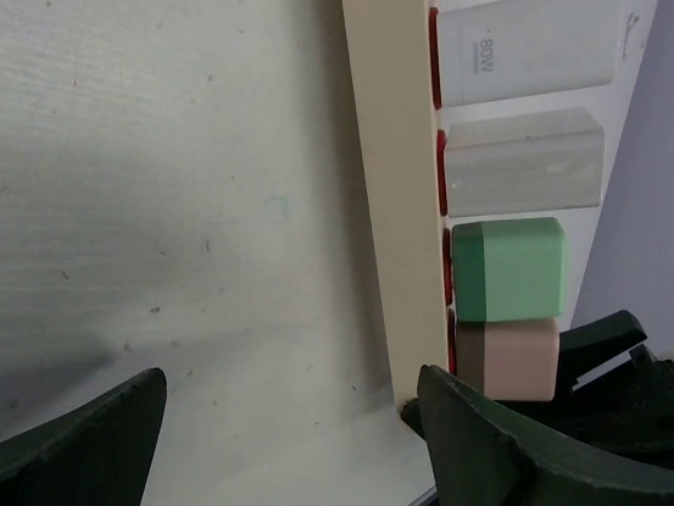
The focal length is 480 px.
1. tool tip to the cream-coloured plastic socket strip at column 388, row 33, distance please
12 cm.
